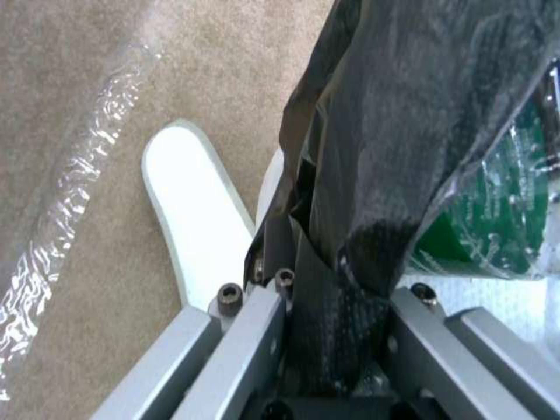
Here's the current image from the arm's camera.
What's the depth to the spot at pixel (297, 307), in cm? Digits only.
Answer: 8.9
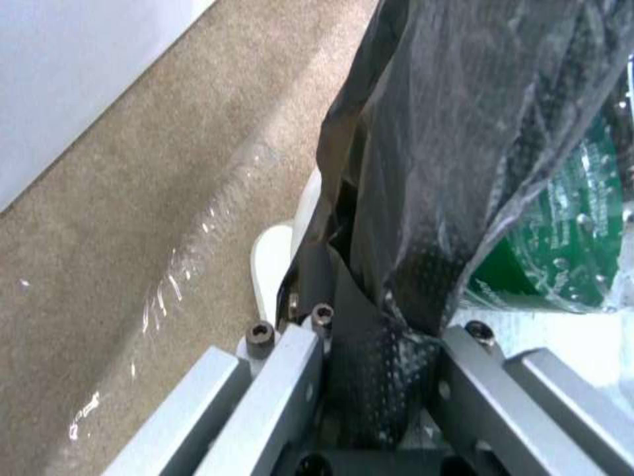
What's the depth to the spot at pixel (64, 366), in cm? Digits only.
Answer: 31.2
